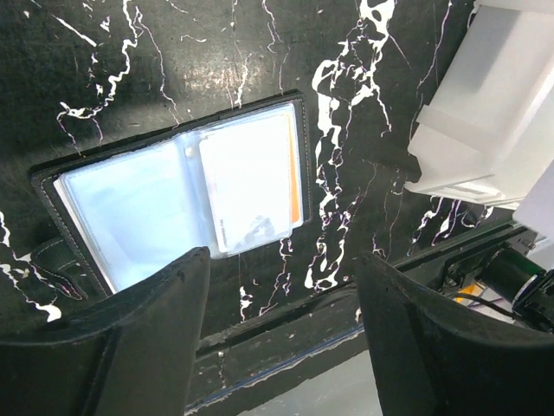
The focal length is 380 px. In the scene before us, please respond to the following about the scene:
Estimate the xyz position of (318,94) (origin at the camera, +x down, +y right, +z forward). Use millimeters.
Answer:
(-73, 27, 244)

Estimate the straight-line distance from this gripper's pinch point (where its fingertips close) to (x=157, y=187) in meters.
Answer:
0.099

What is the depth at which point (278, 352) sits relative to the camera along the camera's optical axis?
387 millimetres

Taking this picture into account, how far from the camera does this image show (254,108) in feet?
0.731

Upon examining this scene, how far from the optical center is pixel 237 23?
0.645 feet

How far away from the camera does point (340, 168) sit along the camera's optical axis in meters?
0.288

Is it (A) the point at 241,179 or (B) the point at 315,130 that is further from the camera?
(B) the point at 315,130

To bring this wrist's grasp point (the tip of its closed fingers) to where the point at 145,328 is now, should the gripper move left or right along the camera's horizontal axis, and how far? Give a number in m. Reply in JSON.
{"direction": "left", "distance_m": 0.031}

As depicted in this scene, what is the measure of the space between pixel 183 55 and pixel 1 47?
2.99 inches

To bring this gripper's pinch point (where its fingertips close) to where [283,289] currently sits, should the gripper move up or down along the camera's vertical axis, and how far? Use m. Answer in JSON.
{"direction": "down", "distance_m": 0.054}

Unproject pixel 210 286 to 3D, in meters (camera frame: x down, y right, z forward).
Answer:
(0.060, -0.050, 0.288)

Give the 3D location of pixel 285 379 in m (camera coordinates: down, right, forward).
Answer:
(0.192, 0.010, 0.416)

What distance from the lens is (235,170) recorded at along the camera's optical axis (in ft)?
0.758

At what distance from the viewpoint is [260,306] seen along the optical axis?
330mm

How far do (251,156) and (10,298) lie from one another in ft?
0.529

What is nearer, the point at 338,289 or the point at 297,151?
the point at 297,151

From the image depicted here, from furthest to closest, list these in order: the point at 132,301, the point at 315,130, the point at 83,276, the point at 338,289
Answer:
1. the point at 338,289
2. the point at 315,130
3. the point at 83,276
4. the point at 132,301

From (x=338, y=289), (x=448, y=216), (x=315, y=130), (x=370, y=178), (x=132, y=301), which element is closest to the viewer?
(x=132, y=301)

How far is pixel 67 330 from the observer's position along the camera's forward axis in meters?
0.070

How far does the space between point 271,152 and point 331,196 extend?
3.23 inches

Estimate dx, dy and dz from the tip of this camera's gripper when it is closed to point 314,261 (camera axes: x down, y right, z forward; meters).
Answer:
(0.028, 0.032, 0.184)

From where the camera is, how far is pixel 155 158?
0.203 meters

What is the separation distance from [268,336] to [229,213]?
171 millimetres

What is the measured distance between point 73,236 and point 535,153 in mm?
363

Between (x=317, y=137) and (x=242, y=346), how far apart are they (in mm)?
209

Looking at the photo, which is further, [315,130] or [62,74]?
[315,130]

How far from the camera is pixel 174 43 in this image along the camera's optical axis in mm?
187
